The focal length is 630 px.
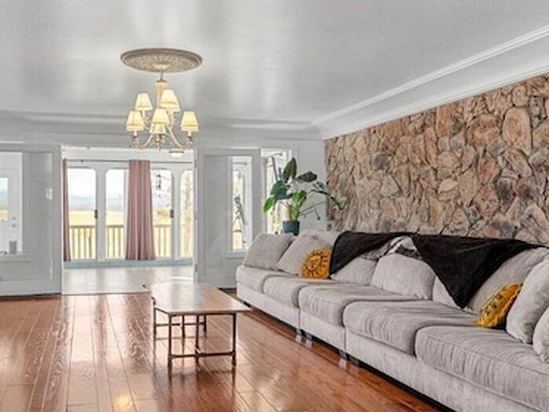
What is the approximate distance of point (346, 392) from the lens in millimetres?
4058

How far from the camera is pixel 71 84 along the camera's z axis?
6038 mm

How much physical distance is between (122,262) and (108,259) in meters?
0.40

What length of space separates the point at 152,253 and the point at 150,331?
761 centimetres

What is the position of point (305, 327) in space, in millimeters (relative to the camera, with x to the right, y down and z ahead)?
(265, 1061, 5551)

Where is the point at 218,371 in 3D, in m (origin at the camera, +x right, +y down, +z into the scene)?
(-0.40, 1.19, 4.51)

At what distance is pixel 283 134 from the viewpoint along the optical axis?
934 cm

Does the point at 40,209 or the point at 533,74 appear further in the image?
the point at 40,209

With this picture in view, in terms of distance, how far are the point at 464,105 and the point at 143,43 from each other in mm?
3092

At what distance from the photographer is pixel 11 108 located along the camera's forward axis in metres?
7.36

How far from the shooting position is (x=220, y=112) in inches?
314

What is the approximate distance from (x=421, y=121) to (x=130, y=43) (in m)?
3.36

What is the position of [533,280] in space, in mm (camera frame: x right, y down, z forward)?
(1410, 405, 3549)

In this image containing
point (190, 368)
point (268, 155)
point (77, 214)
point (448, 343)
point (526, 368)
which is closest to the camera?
point (526, 368)

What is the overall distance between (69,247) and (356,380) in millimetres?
10007

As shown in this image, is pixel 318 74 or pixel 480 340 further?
pixel 318 74

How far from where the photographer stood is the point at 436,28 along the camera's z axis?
14.6 feet

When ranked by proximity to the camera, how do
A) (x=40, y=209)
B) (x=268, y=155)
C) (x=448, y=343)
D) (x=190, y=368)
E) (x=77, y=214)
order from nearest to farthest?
(x=448, y=343), (x=190, y=368), (x=40, y=209), (x=268, y=155), (x=77, y=214)

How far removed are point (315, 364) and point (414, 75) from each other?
2.89m

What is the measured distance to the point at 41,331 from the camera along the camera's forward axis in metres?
5.83

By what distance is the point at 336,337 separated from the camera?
494cm

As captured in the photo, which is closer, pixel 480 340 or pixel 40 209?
pixel 480 340

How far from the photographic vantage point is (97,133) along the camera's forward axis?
861 centimetres
